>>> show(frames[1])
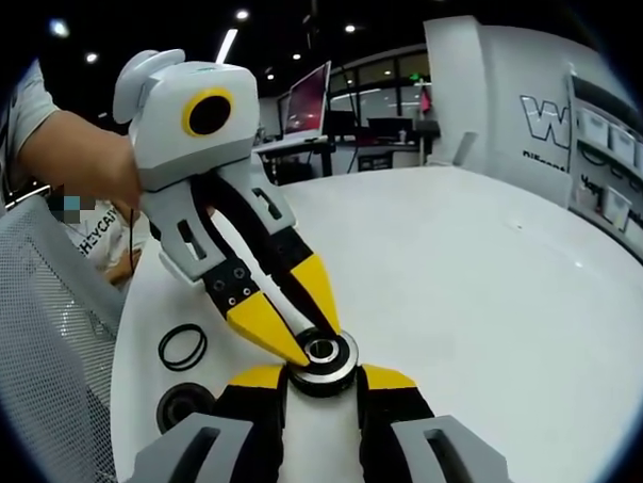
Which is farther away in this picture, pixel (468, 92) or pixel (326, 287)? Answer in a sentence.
Depth comparison of pixel (468, 92) and pixel (326, 287): the farther is pixel (468, 92).

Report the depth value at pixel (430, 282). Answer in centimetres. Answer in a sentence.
As far as I can tell, pixel (430, 282) is 19.2 centimetres from the camera.

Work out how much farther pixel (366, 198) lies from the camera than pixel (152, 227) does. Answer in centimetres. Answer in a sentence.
The additional distance from the camera to pixel (366, 198), beyond pixel (152, 227), is 32.0 centimetres.

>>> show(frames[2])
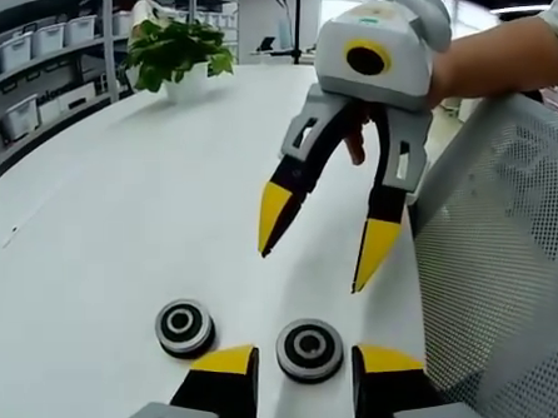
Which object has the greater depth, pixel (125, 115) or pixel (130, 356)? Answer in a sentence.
Of pixel (125, 115) and pixel (130, 356), the camera is farther from pixel (125, 115).

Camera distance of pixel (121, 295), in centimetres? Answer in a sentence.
Pixel (121, 295) lies at roughly 20.1 centimetres from the camera.

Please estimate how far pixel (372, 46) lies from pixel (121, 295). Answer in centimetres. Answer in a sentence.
A string stretched from pixel (372, 46) to pixel (121, 295) would measure 26.6 centimetres.

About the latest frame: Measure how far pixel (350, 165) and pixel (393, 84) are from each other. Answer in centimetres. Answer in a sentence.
The real-world distance between pixel (350, 165) and pixel (393, 84) is approximately 24.3 centimetres.

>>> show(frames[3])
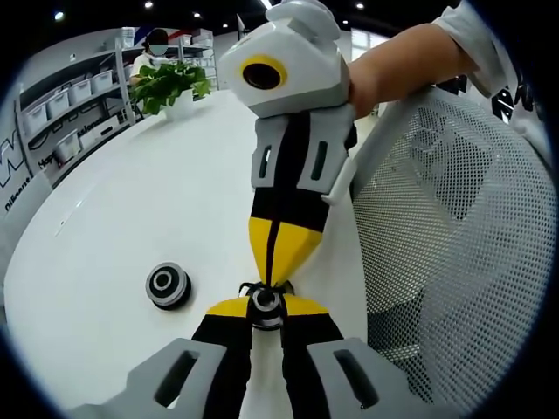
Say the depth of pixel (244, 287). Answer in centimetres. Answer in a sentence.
Relative to the camera, pixel (244, 287) sits at a depth of 13.5 centimetres.

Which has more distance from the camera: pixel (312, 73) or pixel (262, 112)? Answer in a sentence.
Between pixel (312, 73) and pixel (262, 112), the one that lies farther from the camera is pixel (262, 112).

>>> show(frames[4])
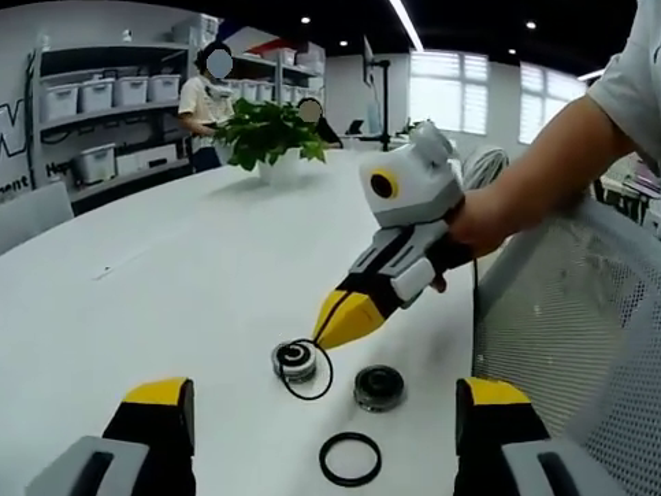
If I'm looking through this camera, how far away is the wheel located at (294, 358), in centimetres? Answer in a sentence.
In this image, the depth of the wheel located at (294, 358) is roughly 25.0 centimetres.

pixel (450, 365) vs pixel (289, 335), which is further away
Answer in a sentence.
Comparing pixel (450, 365) with pixel (289, 335), the object at greater depth is pixel (289, 335).

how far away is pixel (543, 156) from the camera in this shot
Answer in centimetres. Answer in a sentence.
The estimated depth of pixel (543, 156) from the camera is 23.0 centimetres.

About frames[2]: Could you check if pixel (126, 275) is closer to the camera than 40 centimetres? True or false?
True

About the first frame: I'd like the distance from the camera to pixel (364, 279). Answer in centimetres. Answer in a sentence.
In camera coordinates, pixel (364, 279) has a depth of 20.1 centimetres.

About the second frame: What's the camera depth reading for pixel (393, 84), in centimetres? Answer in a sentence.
The camera sees pixel (393, 84) at a depth of 13.7 centimetres.

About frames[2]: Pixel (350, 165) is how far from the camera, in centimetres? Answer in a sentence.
The range from the camera to pixel (350, 165) is 37.7 centimetres.

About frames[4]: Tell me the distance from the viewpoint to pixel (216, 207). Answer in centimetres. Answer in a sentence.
Relative to the camera, pixel (216, 207) sits at a depth of 74.0 centimetres.

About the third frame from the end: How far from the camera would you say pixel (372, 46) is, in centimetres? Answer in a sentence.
The scene depth at pixel (372, 46) is 11.9 centimetres.

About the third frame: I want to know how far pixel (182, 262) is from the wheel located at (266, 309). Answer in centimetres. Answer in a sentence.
Going straight from pixel (182, 262) to the wheel located at (266, 309) covers 10.3 centimetres.

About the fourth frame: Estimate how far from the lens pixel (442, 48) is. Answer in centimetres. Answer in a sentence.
The estimated depth of pixel (442, 48) from the camera is 436.3 centimetres.

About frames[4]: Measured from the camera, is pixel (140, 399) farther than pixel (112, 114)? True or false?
False

